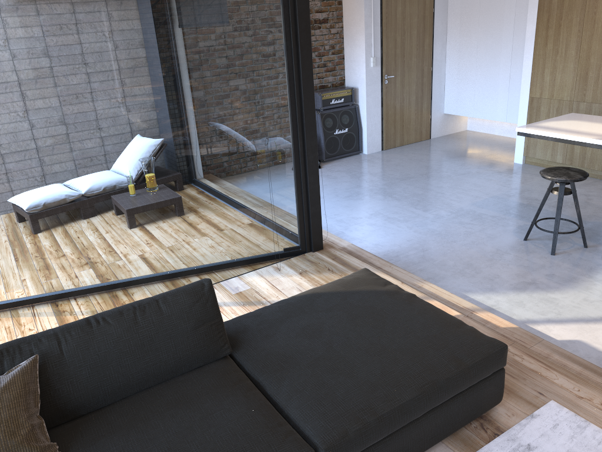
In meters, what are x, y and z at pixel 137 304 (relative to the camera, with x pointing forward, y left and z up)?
(2.14, 0.67, -0.29)

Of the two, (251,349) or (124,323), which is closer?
(124,323)

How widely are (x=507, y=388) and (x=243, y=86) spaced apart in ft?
8.07

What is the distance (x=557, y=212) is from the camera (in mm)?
4171

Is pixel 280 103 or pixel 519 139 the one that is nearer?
pixel 280 103

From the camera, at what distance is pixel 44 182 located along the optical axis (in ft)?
11.2

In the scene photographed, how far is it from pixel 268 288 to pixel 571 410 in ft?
6.43

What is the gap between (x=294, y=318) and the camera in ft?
8.31

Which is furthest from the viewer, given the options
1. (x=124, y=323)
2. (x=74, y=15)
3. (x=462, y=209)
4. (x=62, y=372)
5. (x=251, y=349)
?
(x=462, y=209)

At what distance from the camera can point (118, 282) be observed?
379 centimetres

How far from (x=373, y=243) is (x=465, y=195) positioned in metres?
1.58

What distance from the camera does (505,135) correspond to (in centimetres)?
796

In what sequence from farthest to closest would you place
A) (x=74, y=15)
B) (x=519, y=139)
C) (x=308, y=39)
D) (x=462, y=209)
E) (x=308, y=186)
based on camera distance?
(x=519, y=139)
(x=462, y=209)
(x=308, y=186)
(x=308, y=39)
(x=74, y=15)

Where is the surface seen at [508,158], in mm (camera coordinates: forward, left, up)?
(6875, -2741, 1001)

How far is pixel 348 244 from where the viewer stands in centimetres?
444

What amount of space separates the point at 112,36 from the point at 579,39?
4.84 m

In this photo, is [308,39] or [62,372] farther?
[308,39]

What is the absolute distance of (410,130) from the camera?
7.84m

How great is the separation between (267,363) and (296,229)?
6.22 feet

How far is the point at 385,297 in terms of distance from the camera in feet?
8.69

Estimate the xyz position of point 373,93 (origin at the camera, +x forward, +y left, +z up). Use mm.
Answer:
(7283, -1014, 1956)

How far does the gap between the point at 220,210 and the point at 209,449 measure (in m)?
2.24

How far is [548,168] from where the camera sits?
4.28 meters
